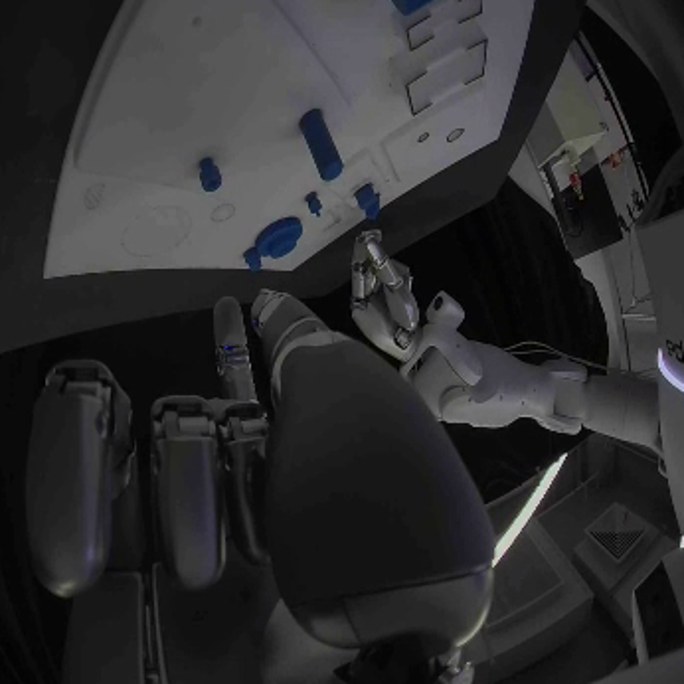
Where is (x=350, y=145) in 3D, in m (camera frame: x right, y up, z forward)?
(0.014, 0.146, 0.226)

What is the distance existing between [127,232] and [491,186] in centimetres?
67.3

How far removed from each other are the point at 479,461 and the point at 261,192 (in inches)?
50.57

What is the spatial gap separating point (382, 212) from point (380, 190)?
109 mm

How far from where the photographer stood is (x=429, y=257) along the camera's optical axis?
3.820 ft

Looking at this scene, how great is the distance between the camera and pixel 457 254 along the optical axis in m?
1.18

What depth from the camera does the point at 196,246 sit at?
24.2cm

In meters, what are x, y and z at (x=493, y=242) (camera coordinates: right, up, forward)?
(0.748, 0.393, 1.188)

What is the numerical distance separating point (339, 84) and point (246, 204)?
0.423ft

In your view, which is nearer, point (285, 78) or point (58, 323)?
point (285, 78)

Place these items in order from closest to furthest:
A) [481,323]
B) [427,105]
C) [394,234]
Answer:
[427,105] < [394,234] < [481,323]

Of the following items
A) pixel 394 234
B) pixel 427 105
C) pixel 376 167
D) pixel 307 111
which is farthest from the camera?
pixel 394 234

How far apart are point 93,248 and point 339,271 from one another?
23.49 inches

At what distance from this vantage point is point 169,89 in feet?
0.28

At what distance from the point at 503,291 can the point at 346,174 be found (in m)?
1.23

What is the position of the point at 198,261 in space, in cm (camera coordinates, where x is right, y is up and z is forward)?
(-16.3, 7.9, 27.4)

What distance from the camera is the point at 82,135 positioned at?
7.4cm

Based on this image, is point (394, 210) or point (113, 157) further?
point (394, 210)

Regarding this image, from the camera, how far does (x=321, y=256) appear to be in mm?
505

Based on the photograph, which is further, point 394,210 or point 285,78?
point 394,210

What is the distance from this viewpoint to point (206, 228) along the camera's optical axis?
8.89 inches

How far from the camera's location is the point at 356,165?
0.25 meters

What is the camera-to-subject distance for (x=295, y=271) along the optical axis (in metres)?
0.52
